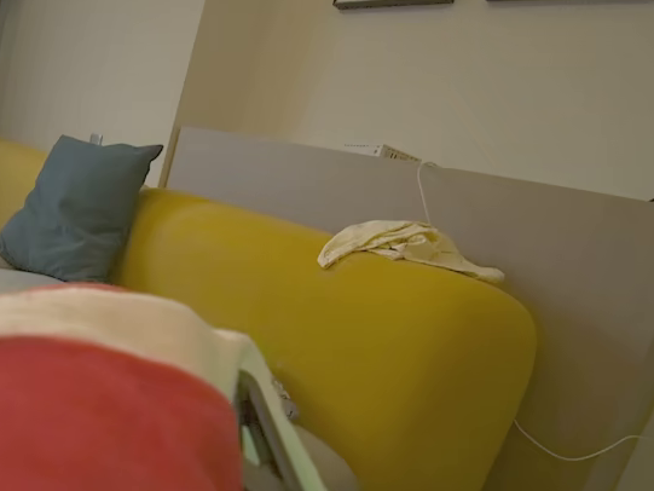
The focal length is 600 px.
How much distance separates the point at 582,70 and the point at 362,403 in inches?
38.53

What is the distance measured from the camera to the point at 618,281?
1120 mm

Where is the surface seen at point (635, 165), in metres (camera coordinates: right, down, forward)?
(0.635, -0.163, 1.421)

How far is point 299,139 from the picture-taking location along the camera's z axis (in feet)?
6.697

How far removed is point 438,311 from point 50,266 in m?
0.988

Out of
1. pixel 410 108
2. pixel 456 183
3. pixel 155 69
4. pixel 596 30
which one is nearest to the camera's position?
pixel 456 183

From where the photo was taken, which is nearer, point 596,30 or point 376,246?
point 376,246

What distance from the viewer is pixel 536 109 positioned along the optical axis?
1.574m

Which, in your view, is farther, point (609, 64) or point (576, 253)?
point (609, 64)

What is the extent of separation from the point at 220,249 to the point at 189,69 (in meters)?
0.984

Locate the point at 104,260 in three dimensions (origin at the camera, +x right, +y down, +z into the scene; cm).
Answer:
(-56.3, 3.8, 146.6)

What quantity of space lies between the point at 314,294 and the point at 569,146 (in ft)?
2.465

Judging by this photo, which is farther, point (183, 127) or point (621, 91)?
point (183, 127)

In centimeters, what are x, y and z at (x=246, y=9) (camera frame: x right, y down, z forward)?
(-28.7, -82.2, 215.1)

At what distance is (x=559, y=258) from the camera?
46.40 inches

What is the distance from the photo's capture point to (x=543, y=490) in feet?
3.707

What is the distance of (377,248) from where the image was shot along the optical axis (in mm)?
1162

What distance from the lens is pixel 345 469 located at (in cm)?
94.9

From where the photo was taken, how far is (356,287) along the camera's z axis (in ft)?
3.565

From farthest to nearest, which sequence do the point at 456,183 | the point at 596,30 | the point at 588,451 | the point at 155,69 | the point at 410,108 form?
the point at 155,69 > the point at 410,108 > the point at 596,30 > the point at 456,183 > the point at 588,451

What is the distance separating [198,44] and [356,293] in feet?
4.335

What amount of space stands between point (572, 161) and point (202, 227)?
85.0 centimetres

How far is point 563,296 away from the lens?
1.162 metres
